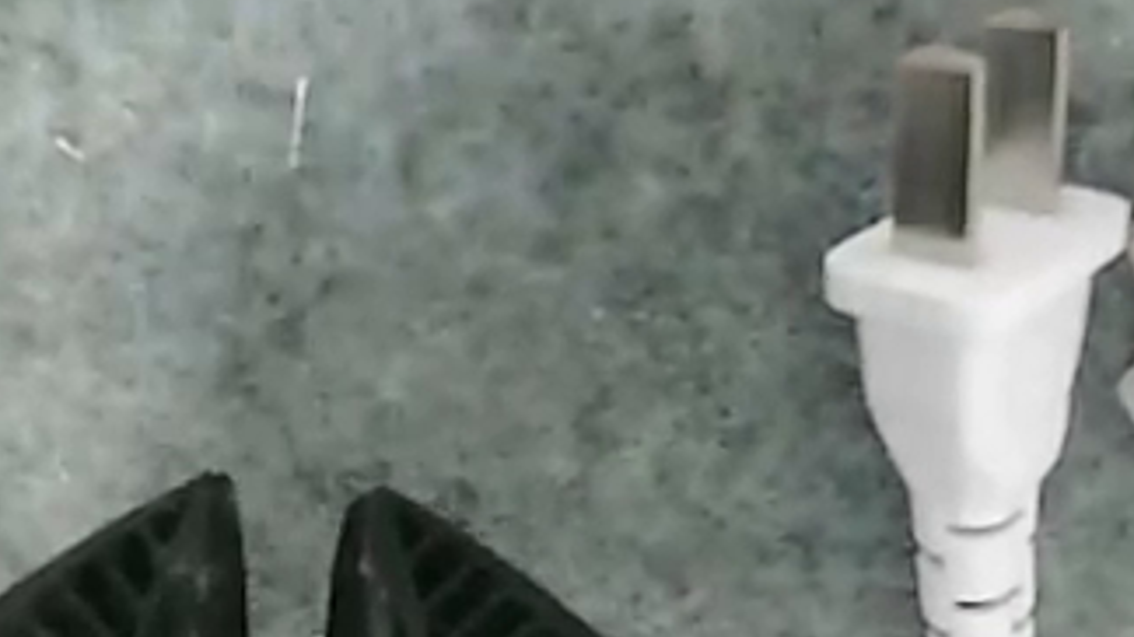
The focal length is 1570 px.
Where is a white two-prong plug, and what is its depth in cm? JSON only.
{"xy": [964, 288], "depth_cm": 11.5}
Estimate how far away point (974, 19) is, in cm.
12.9
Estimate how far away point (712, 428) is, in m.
0.133
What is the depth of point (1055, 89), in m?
0.119
